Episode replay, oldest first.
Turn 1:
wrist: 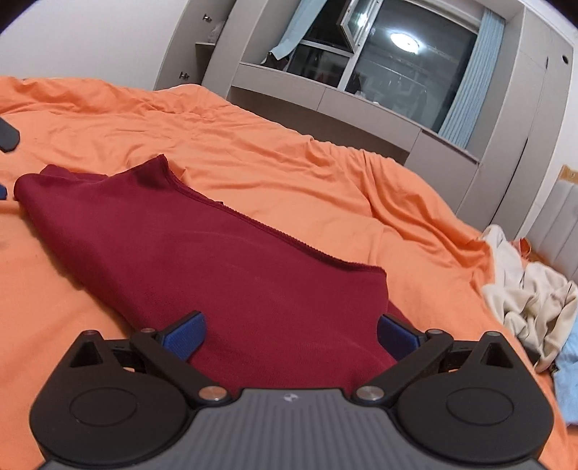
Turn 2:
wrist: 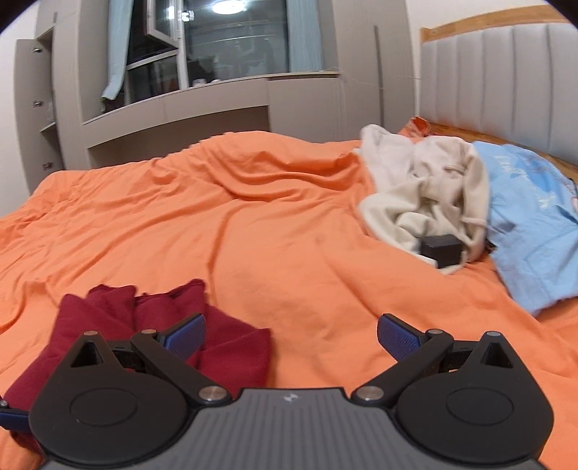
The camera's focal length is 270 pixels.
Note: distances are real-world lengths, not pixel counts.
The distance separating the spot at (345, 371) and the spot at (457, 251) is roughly 27.6 centimetres.
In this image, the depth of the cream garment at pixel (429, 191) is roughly 43.7 centimetres.
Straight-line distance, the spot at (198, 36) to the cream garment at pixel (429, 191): 266.6 centimetres.
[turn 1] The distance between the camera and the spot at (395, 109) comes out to 220.8 centimetres.
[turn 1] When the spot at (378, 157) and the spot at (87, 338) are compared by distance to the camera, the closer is the spot at (87, 338).
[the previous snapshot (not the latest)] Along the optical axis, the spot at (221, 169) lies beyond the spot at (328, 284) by 28.0 centimetres.
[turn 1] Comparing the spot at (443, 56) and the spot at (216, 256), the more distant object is the spot at (443, 56).
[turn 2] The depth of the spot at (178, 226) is 57.2 centimetres.
